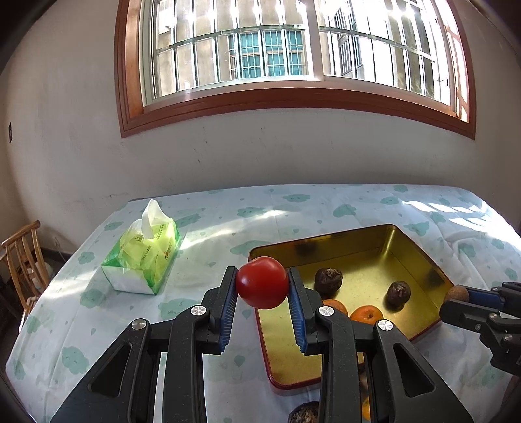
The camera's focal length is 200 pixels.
Input: Does a 0.6in opening suffice to grasp the red tomato across its width?
Output: no
Input: Please tell me the depth of the green tissue pack as seen from the camera. Report lengths in inches.
Output: 9.8in
Input: What distance is the gold tin tray from the camera at in inches?
Output: 8.5in
